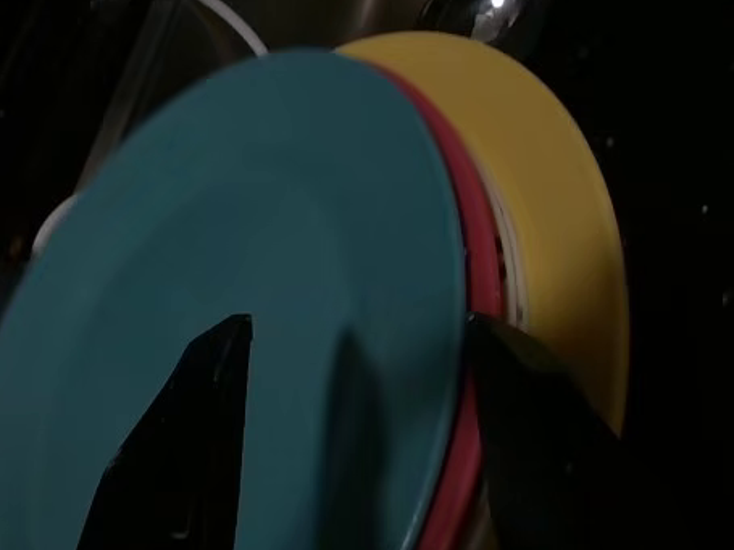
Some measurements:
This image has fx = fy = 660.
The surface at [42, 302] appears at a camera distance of 0.244 meters.
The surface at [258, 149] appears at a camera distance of 0.195 meters.
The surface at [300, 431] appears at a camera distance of 0.147 meters.
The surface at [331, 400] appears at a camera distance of 0.141 meters.
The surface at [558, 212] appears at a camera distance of 0.139 meters.
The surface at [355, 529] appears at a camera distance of 0.121 meters.
